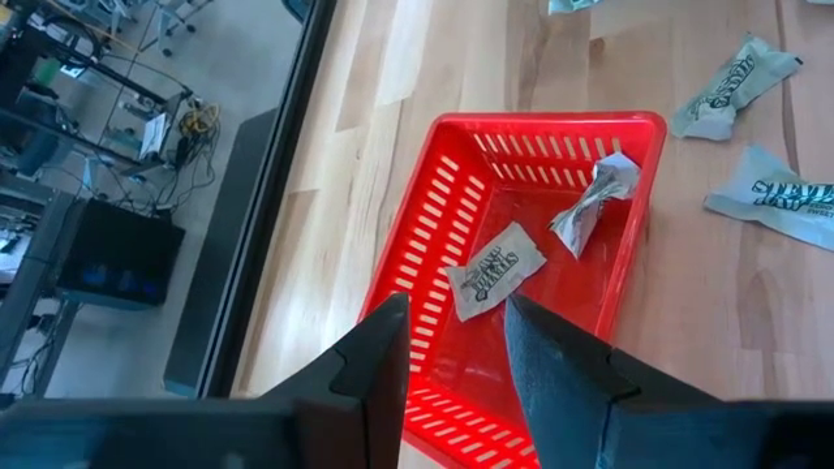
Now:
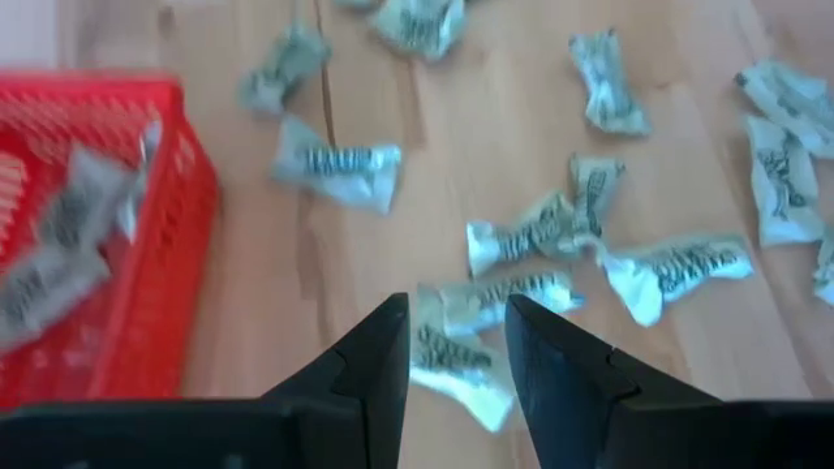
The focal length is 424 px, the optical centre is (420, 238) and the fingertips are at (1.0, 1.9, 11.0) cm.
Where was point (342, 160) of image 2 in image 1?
[819, 194]
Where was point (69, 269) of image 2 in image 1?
[519, 255]
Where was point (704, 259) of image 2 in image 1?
out of view
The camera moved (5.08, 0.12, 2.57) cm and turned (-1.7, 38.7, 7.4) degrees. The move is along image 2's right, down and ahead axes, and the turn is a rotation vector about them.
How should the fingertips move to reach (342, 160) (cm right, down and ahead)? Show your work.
In image 1: (819, 194)
Lens distortion: small
Corrected for the turn = (819, 194) rotated by (1.7, -38.7, -7.4) degrees = (448, 173)
Disparity in x = 448 - 342 = 106 px
Pixels from centre = 448 - 420 = 28 px
Depth = (focal length * move right - pixels from centre * move ahead) / disparity = (424 * 5.08 - 28 * 2.57) / 106 = (2153.92 - 71.96) / 106 = 2081.96 / 106 = 19.6 cm
Right of the camera = (x - centre x) * depth / focal length = (342 - 420) * 19.6 / 424 = -3.6 cm
Down from the camera = (y - centre y) * depth / focal length = (160 - 238) * 19.6 / 424 = -3.6 cm
From the fingertips = (right, down, depth) - fingertips = (-3.6, -3.6, 19.6) - (1.0, 1.9, 11.0) = (-4.6, -5.5, 8.6) cm
Would closing now pinch that exact spot? no
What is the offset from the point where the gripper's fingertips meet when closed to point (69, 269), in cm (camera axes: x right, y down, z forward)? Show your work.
In image 1: (519, 255)
Lens distortion: small
Corrected for the turn = (519, 255) rotated by (1.7, -38.7, -7.4) degrees = (219, 249)
Disparity in x = 219 - 69 = 150 px
Pixels from centre = 219 - 420 = -201 px
Depth = (focal length * move right - pixels from centre * move ahead) / disparity = (424 * 5.08 - (-201) * 2.57) / 150 = (2153.92 - (-516.57)) / 150 = 2670.49 / 150 = 17.8 cm
Right of the camera: about -15.0 cm
Down from the camera: about 1.3 cm
From the fingertips = (right, down, depth) - fingertips = (-15.0, 1.3, 17.8) - (1.0, 1.9, 11.0) = (-16.0, -0.6, 6.8) cm
Would closing now pinch that exact spot? no
